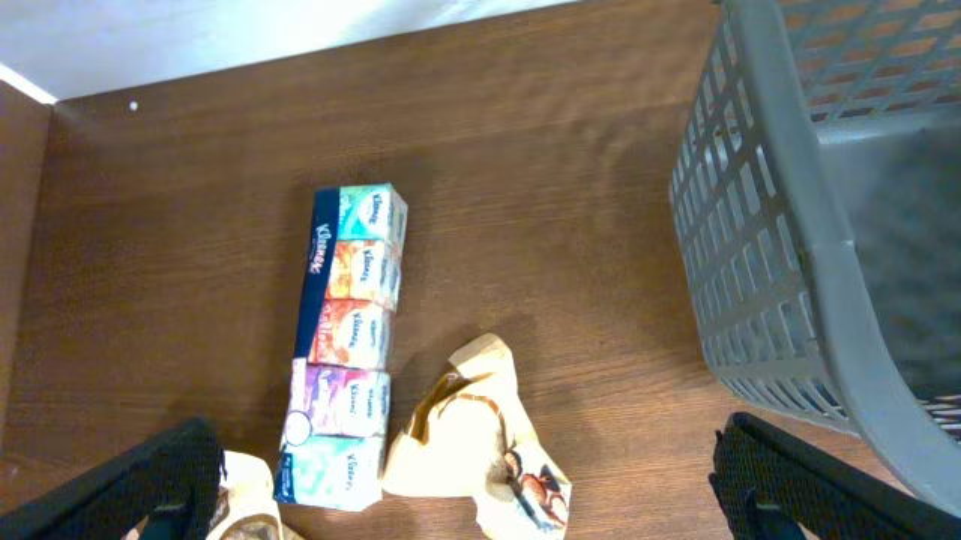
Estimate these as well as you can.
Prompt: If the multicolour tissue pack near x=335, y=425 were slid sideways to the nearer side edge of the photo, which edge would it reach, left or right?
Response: left

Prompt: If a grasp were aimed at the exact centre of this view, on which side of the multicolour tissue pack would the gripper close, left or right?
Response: right

